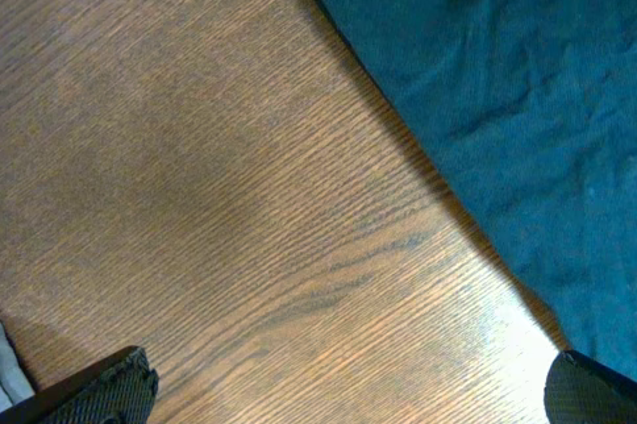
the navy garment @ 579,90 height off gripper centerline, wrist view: Up: 43 mm
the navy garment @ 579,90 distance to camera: 186 mm
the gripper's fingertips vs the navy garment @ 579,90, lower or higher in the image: Lower
